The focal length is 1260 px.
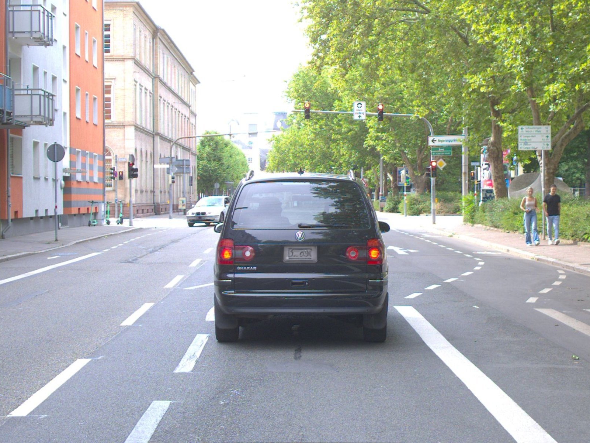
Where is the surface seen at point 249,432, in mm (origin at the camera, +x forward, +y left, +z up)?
(8176, 294, -1355)

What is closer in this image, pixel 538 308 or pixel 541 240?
pixel 538 308

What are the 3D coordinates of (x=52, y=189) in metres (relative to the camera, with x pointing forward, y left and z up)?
(47.00, 9.01, 1.20)

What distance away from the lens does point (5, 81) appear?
40.6 m

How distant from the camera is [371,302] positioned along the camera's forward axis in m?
11.9

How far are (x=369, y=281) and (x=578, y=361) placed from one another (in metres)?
2.07

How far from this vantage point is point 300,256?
470 inches

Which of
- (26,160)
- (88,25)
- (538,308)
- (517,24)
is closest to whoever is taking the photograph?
(538,308)

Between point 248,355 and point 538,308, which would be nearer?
point 248,355

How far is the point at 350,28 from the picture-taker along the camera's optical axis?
48.7 metres

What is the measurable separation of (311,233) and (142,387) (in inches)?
104

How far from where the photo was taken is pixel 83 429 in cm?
818

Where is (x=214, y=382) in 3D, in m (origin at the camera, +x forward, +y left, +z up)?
(10.28, 0.66, -1.30)

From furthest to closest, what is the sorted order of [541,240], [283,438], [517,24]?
1. [517,24]
2. [541,240]
3. [283,438]

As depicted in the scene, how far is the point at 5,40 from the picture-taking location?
4058 centimetres

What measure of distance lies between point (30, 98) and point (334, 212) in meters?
31.1

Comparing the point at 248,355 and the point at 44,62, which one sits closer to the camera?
the point at 248,355

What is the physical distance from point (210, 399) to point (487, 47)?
3810 cm

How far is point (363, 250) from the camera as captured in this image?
11.9 m

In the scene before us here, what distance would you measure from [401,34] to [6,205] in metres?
24.4

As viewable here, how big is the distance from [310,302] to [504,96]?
42.0 meters

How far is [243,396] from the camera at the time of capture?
9583 mm

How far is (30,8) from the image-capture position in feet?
144
